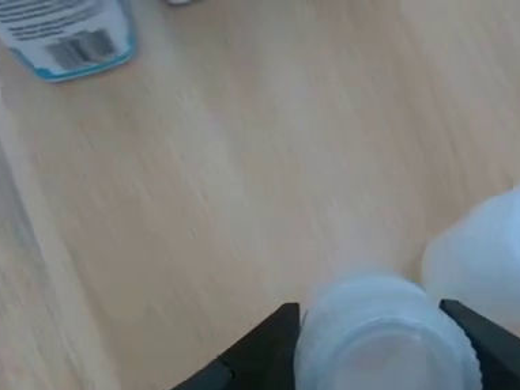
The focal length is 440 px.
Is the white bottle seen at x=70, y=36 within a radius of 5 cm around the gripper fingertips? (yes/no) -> No
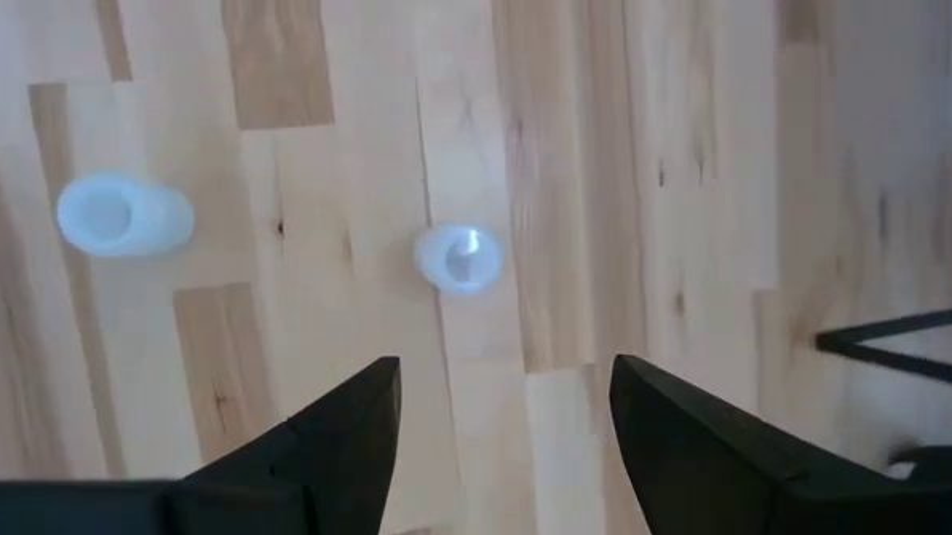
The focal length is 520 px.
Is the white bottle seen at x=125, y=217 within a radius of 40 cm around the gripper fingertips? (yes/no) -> Yes
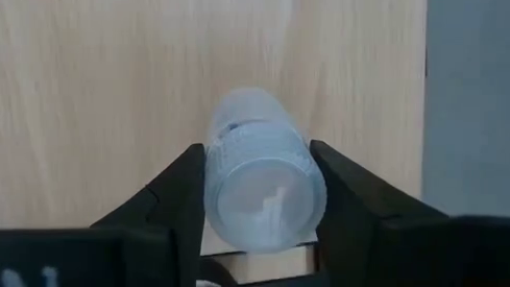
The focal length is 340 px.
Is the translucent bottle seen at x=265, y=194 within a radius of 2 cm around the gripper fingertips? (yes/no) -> No
